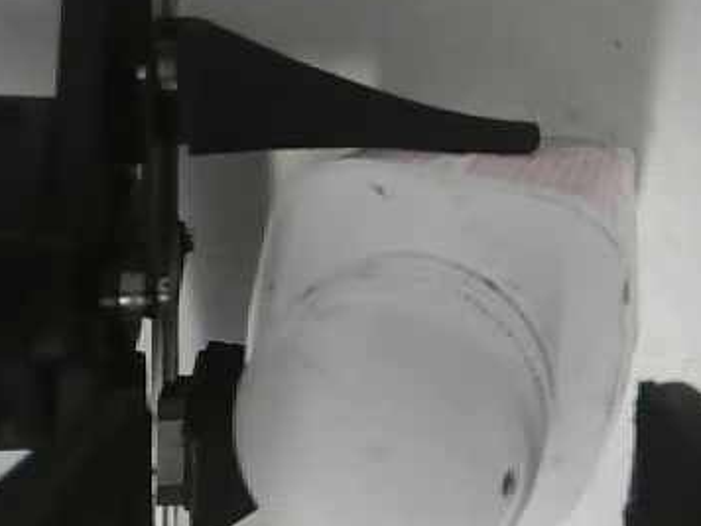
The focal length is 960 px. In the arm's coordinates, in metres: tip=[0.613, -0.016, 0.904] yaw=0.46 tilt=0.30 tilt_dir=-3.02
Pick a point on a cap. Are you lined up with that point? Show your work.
Cap: pixel (398, 418)
Spot straight below the gripper: (392, 456)
Error right in the picture ≈ 0.002 m
Error up in the picture ≈ 0.007 m
Picture right, in the arm's axes = (cos(yaw), sin(yaw)) = (cos(0.46), sin(0.46)) = (0.896, 0.444)
Picture up, in the arm's axes = (-sin(yaw), cos(yaw)) = (-0.444, 0.896)
Move = error right · picture right + error up · picture up = 0.002 · (0.896, 0.444) + 0.007 · (-0.444, 0.896) = (-0.001, 0.007) m
Target = tip + move = (0.613, -0.016) + (-0.001, 0.007) = (0.612, -0.009) m
Distance to move = √((-0.001)² + 0.007²) = 0.007 m
Lined up (within 0.02 m)? 0.007 < 0.02, so yes
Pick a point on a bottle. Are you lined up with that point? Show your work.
Bottle: pixel (575, 239)
Spot straight below the gripper: (392, 456)
Error right in the picture ≈ 0.020 m
Error up in the picture ≈ 0.022 m
Picture right, in the arm's axes = (cos(yaw), sin(yaw)) = (cos(0.46), sin(0.46)) = (0.896, 0.444)
Picture up, in the arm's axes = (-sin(yaw), cos(yaw)) = (-0.444, 0.896)
Move = error right · picture right + error up · picture up = 0.020 · (0.896, 0.444) + 0.022 · (-0.444, 0.896) = (0.008, 0.029) m
Target = tip + move = (0.613, -0.016) + (0.008, 0.029) = (0.621, 0.013) m
Distance to move = √(0.008² + 0.029²) = 0.030 m
Lined up (within 0.02 m)? 0.030 ≥ 0.02, so no
